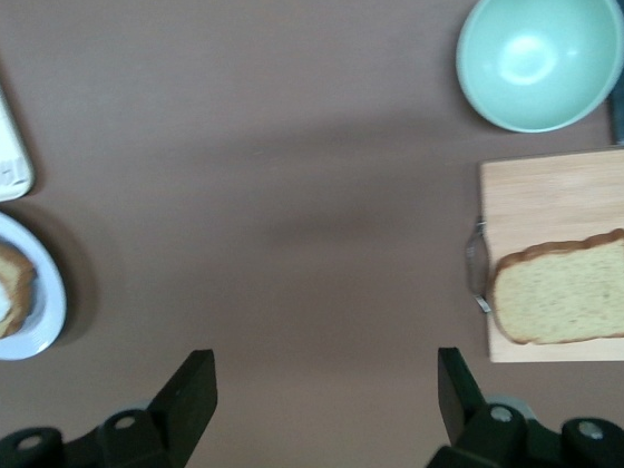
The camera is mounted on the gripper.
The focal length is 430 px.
Q: From the camera's perspective, does the mint-green bowl at (543, 44) sit right or left of the hand?
A: right
Q: The spot occupied by the cutting board at (579, 195) is where the bread slice at (562, 292) needs to end up; what move in the camera's left/right, up/down and forward/back directions gets it there? Give it in inches.
A: right by 0.5, up by 4.0 and back by 0.5
Q: In screen terms, is the mint-green bowl at (543, 44) up or down from the bread slice?
A: up
Q: Advancing 7 inches: do the gripper fingertips pass the mint-green bowl at (543, 44)?
A: No.
